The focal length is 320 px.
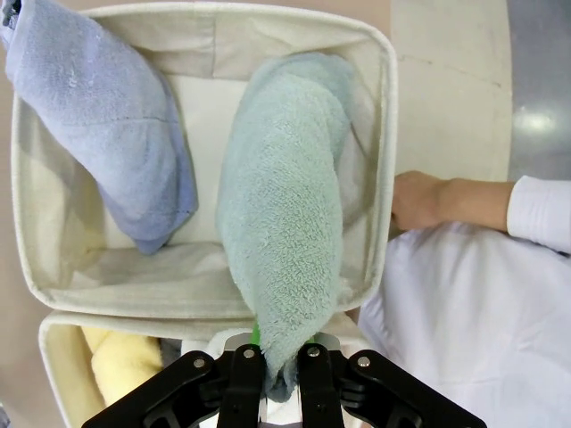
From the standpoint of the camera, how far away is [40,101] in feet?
0.457

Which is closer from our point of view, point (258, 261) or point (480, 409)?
point (258, 261)

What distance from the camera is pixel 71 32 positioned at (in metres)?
0.139

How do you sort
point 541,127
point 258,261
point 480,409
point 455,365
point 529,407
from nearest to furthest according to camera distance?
point 258,261 → point 529,407 → point 480,409 → point 455,365 → point 541,127

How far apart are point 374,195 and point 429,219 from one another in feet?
0.520

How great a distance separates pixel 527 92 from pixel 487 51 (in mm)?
341

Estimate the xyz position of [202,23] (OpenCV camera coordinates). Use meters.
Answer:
(-0.061, -0.146, 0.202)

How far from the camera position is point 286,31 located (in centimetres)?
21.5

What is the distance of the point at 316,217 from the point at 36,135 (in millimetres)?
223

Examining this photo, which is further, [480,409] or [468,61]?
[468,61]

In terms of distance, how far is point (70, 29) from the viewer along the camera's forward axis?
0.138m

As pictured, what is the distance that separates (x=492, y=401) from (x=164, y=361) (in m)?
0.309

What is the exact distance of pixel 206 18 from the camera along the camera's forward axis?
193 mm

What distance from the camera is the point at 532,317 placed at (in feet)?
0.736

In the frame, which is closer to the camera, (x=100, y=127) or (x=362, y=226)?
(x=100, y=127)

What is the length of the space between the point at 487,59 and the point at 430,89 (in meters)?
0.424

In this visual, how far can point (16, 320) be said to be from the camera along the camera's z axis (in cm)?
32.6

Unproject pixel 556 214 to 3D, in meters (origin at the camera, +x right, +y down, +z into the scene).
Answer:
(0.266, -0.007, 0.238)

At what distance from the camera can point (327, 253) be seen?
12.2cm

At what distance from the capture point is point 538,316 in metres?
0.220

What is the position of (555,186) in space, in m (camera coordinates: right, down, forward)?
(0.279, -0.036, 0.250)

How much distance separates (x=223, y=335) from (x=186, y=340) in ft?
0.099

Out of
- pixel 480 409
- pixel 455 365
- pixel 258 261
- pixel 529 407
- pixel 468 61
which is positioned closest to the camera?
pixel 258 261
